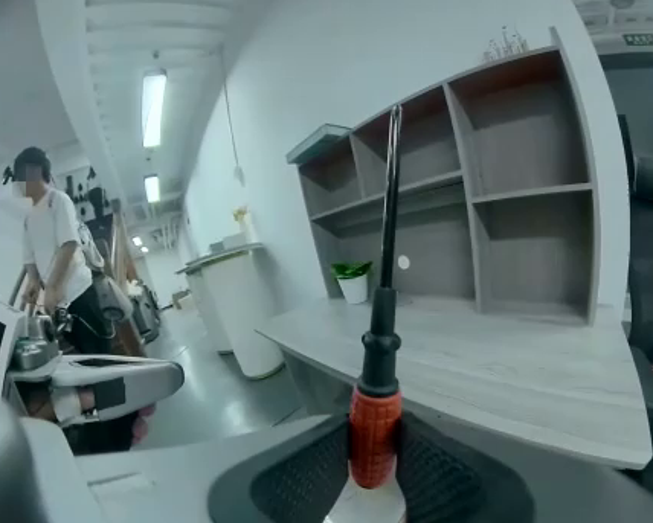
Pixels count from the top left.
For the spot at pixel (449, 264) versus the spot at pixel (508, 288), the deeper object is the spot at pixel (449, 264).
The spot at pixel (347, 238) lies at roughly 38.9 inches from the camera.
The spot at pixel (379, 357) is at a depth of 3.5 inches.
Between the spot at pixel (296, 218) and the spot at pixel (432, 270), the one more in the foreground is the spot at pixel (432, 270).
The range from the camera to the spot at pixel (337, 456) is 3.2 inches.
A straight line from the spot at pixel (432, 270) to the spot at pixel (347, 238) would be 16.0 inches long.
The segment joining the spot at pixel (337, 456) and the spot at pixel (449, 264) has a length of 26.7 inches.
